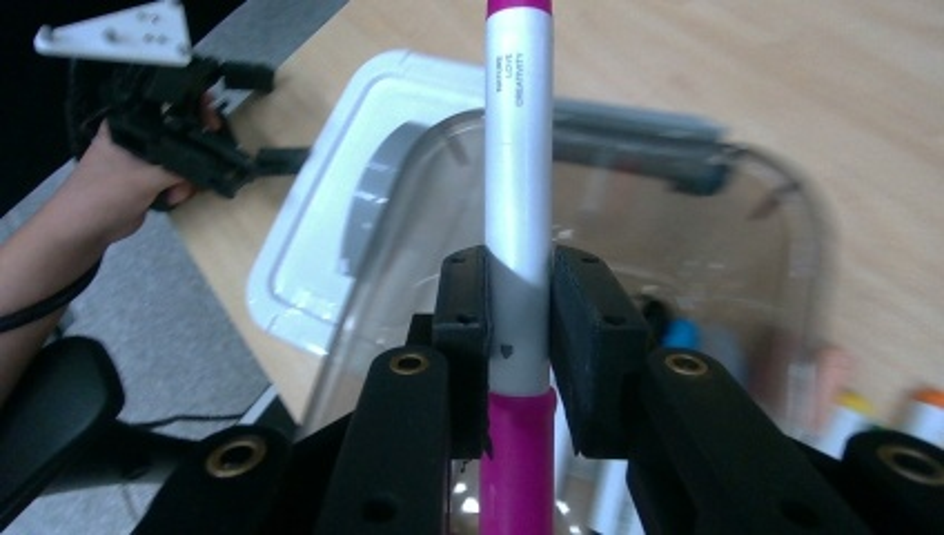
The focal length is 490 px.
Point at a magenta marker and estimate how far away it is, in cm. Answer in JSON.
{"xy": [515, 500], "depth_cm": 10.0}
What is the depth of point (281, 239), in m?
0.36
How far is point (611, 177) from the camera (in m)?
0.22
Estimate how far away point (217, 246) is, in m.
0.39
